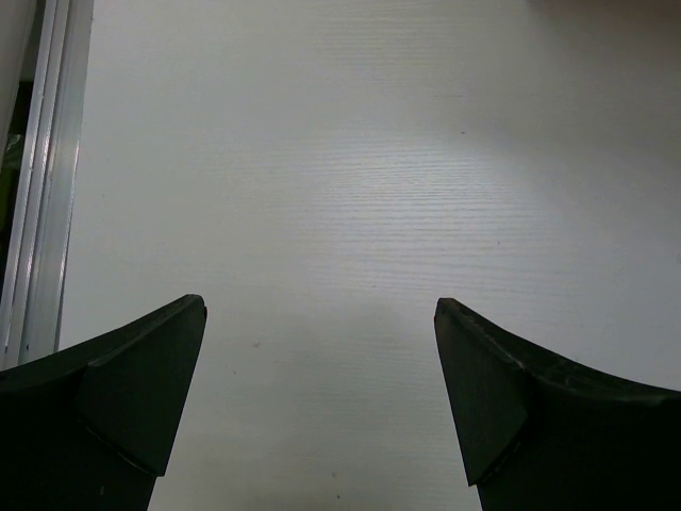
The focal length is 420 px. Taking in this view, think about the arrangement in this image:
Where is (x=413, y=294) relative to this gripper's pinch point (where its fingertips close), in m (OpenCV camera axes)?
(0.063, 0.008, 0.149)

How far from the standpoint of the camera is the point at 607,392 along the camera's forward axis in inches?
2.60

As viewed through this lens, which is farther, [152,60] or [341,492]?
[152,60]

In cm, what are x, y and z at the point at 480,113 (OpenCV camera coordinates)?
(11.0, -10.9, 31.0)

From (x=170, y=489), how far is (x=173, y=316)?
23.8 centimetres

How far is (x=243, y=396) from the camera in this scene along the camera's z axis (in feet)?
0.987

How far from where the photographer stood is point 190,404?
0.997 ft

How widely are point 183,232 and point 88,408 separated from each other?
0.250 metres

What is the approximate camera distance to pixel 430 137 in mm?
311

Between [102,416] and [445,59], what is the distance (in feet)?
1.065

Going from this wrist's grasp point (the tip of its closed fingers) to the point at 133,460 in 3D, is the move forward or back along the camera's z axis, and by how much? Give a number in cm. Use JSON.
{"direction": "back", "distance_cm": 4.8}

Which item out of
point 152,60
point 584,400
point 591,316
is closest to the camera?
point 584,400

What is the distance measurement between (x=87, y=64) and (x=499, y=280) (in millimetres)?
372

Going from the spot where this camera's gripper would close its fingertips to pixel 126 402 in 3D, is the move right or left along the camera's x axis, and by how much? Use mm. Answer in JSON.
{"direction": "left", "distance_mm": 43}

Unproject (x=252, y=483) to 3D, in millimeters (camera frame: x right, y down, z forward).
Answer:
(-56, 159, 293)

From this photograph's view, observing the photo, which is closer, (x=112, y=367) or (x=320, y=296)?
(x=112, y=367)

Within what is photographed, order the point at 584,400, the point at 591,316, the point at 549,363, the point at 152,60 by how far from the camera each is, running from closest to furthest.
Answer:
1. the point at 584,400
2. the point at 549,363
3. the point at 591,316
4. the point at 152,60

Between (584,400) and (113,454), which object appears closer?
(584,400)

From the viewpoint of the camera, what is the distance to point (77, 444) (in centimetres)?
7.9

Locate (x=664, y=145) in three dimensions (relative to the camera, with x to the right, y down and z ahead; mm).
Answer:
(237, -82, 295)

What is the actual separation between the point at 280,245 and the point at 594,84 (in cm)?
26.0

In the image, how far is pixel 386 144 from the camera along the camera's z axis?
313 millimetres

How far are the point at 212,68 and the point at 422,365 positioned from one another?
0.281 m

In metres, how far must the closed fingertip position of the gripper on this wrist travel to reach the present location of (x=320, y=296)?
0.155

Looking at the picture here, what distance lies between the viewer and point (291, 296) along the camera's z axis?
0.306m

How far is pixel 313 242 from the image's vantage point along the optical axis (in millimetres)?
309

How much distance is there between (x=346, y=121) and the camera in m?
0.318
